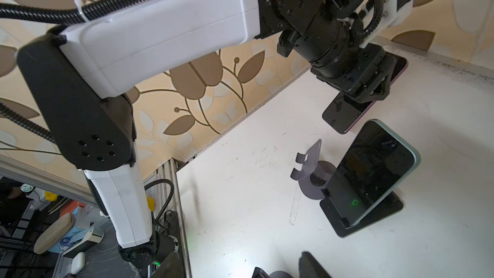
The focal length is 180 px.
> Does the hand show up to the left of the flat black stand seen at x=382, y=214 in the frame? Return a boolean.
true
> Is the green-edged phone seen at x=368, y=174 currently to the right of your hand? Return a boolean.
true
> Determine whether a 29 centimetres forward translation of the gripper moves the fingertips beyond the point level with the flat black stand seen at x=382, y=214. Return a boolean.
true
